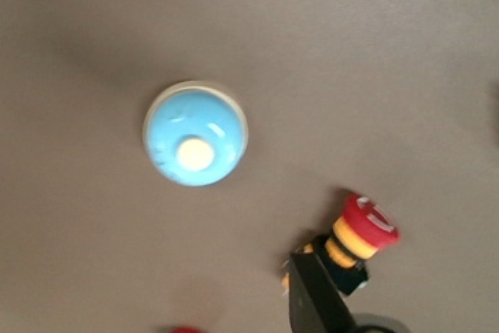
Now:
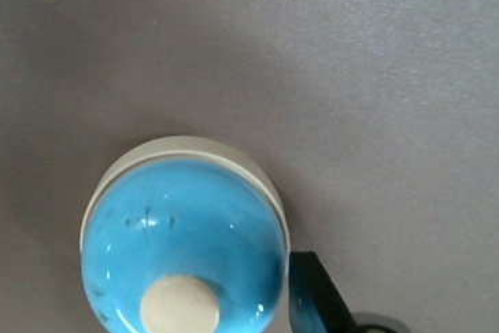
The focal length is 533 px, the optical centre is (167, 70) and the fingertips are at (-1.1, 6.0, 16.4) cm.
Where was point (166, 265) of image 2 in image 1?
[187, 135]
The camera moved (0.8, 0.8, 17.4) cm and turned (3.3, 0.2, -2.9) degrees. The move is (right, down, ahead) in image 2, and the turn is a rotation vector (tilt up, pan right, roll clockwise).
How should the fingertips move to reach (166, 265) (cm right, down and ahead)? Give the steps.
In image 1: (187, 135)
Lens distortion: small
Corrected for the turn = (187, 135) rotated by (-3.3, -0.2, 2.9) degrees = (181, 167)
Disparity in y = 167 - 265 = -98 px
Pixels from centre = 167 - 70 = 97 px
Depth = (focal length * move down - pixels from centre * move ahead) / disparity = (533 * 0.8 - 97 * 17.4) / (-98) = (426.4 - 1687.8) / (-98) = -1261.4 / (-98) = 12.9 cm
Right of the camera = (x - centre x) * depth / focal length = (166 - 167) * 12.9 / 533 = 0.0 cm
Down from the camera = (y - centre y) * depth / focal length = (265 - 70) * 12.9 / 533 = 4.7 cm
Offset = (right, down, depth) - fingertips = (0.0, 4.7, 12.9) - (-1.1, 6.0, 16.4) = (1.1, -1.3, -3.5) cm
If I closed now, would that point be between the fingertips? maybe
